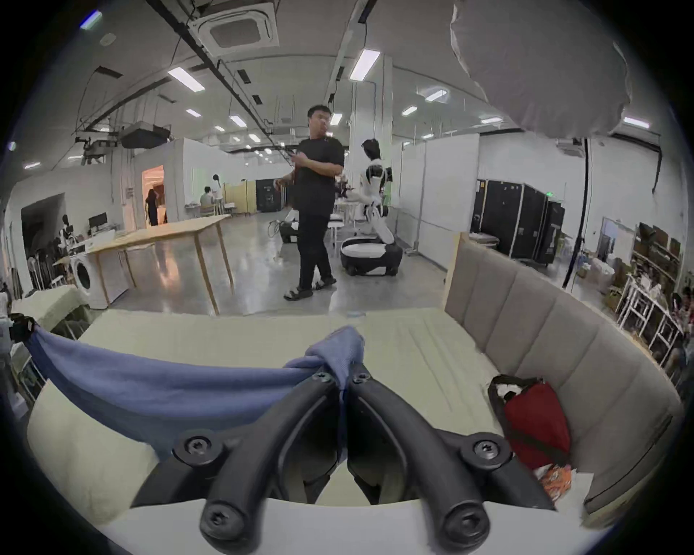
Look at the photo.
Question: Which of pixel (408, 266) and pixel (287, 283) is at the greater distance from the camera?
Answer: pixel (408, 266)

Question: How far does pixel (364, 107) lie from the point of view of this shot? Use metres. Digits only.
Answer: 4.21

Question: For this image, determine the depth of pixel (436, 122). Use metres. Digits only.
Answer: 5.82

Question: Which is nearer in depth, pixel (330, 150) or pixel (389, 276)?
Answer: pixel (330, 150)

Question: How far does pixel (244, 248) lie from the point of view of this shot? Use metres. Digits only.
Answer: 3.34

Question: Say how far pixel (244, 248) is from pixel (436, 122). Use metres. Digits only.
Answer: 7.88

